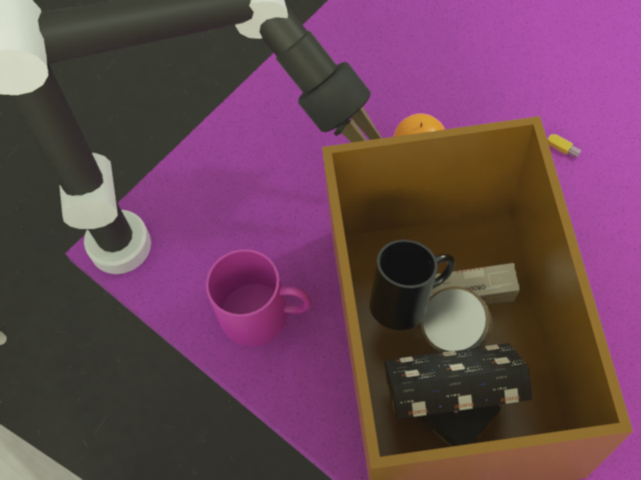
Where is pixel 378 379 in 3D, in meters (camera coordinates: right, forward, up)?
(0.075, 1.123, -0.180)

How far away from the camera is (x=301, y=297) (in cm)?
109.8

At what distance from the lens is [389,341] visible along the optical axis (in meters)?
1.145

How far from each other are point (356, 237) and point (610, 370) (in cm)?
43.3

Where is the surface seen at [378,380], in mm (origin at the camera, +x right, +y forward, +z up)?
(75, 1122, -180)

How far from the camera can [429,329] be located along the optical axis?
1077 millimetres

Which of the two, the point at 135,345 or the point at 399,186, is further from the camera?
the point at 135,345

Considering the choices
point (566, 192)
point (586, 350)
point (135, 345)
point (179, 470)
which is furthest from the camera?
point (135, 345)

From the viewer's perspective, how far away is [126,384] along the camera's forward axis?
2.101m

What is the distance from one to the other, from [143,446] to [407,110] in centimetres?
112.5

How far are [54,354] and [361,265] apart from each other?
1212mm

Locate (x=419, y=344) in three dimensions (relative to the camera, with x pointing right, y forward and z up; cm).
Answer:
(12.9, 114.1, -13.6)

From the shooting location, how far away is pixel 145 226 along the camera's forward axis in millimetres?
1250

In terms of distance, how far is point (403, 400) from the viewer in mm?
972

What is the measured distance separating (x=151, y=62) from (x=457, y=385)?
1824 mm

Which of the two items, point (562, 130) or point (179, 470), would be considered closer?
point (562, 130)

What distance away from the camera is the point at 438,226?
1217 mm

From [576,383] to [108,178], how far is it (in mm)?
613

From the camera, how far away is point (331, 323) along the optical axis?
1165 mm

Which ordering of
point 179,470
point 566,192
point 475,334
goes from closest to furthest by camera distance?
point 475,334, point 566,192, point 179,470

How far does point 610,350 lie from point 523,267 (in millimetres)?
155

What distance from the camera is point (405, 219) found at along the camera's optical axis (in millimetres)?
1199

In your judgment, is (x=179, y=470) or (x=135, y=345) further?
(x=135, y=345)
